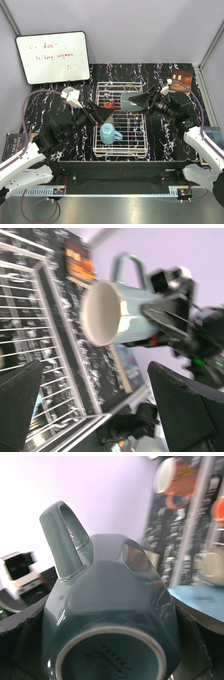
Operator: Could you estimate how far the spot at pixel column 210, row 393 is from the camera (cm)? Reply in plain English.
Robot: 8.7 cm from the camera.
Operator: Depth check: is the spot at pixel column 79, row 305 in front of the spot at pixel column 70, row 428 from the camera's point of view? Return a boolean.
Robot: False
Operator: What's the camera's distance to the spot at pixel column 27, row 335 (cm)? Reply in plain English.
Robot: Close to 43.8 cm.
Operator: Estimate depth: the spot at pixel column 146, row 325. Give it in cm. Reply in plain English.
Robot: About 23.4 cm.
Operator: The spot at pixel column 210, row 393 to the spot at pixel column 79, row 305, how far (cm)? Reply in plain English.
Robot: I'd say 60.7 cm.
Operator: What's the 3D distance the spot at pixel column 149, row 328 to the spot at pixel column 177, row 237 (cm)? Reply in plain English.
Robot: roughly 64.0 cm
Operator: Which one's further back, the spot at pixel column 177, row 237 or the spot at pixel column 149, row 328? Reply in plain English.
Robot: My answer is the spot at pixel column 177, row 237.
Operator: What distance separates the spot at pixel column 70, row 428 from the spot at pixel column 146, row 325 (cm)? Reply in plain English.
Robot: roughly 34.4 cm
